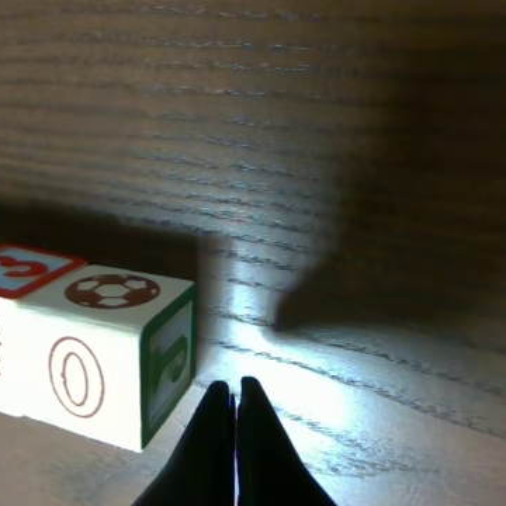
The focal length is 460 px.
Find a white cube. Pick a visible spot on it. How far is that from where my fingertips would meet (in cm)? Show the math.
Where the fingertips would meet: at (225, 418), depth ≈ 9.5 cm
White cube: at (110, 356), depth ≈ 9.0 cm
Forward = object depth - fingertip depth = 9.0 - 9.5 = -0.5 cm
Right of the fingertips ≈ -2.3 cm
Down from the fingertips ≈ -1.4 cm
Distance = sqrt(forward^2 + right^2 + down^2) = sqrt((-0.5)^2 + (-2.3)^2 + (-1.4)^2) = 2.7 cm
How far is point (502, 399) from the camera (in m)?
0.10
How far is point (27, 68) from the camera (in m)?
0.11
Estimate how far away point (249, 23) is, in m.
0.09
